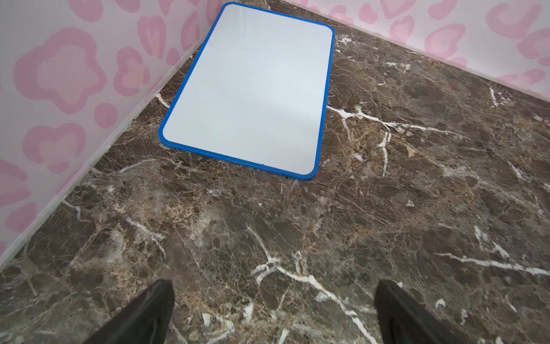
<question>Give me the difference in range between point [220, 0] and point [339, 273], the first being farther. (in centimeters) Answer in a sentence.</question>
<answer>The camera's distance to point [220, 0] is greater than its distance to point [339, 273] by 20 cm.</answer>
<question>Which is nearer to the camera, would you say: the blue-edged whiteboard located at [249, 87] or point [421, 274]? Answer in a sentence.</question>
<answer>Measured from the camera, the closer of the blue-edged whiteboard located at [249, 87] and point [421, 274] is point [421, 274].</answer>
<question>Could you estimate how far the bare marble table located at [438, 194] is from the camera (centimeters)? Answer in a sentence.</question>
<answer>Seen from the camera, the bare marble table located at [438, 194] lies at a depth of 28 cm.</answer>
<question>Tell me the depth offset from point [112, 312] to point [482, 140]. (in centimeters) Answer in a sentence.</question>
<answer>How much farther point [482, 140] is than point [112, 312] from the camera: 12 cm.</answer>
